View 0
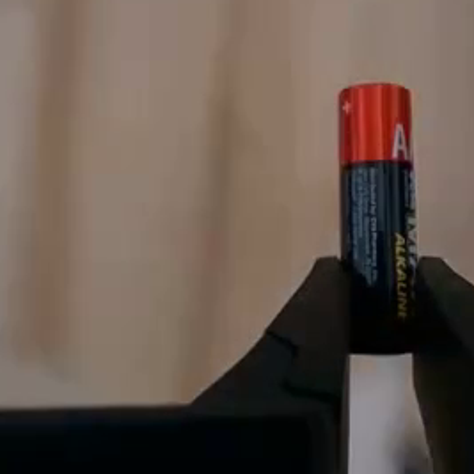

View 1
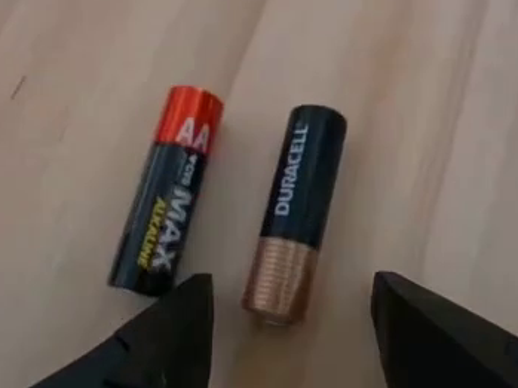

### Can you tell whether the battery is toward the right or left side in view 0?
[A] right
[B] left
[A]

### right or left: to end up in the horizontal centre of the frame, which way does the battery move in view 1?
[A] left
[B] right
[B]

